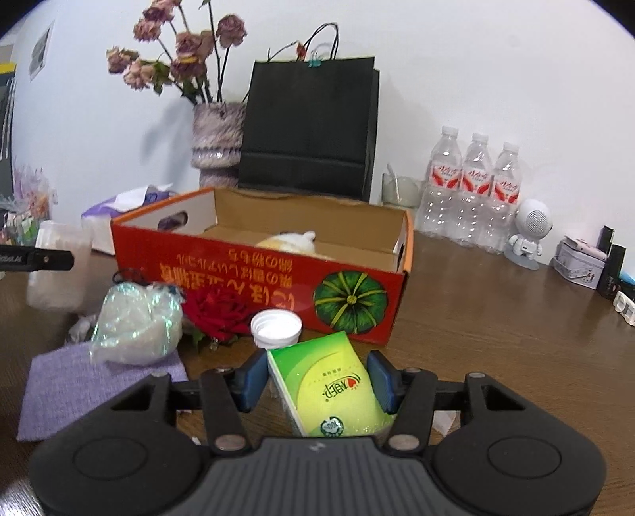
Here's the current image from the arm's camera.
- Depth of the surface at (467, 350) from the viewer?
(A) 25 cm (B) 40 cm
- (A)
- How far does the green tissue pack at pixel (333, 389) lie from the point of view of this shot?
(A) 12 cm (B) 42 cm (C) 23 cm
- (A)
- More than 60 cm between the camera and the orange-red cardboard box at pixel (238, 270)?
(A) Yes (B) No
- (B)
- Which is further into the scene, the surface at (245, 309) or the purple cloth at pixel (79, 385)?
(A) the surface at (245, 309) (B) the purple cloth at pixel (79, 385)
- (A)
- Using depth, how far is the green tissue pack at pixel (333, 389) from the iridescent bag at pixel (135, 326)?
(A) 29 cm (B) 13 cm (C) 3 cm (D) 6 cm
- (B)
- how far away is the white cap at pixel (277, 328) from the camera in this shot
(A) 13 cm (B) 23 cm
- (B)
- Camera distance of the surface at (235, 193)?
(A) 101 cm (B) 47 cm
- (B)
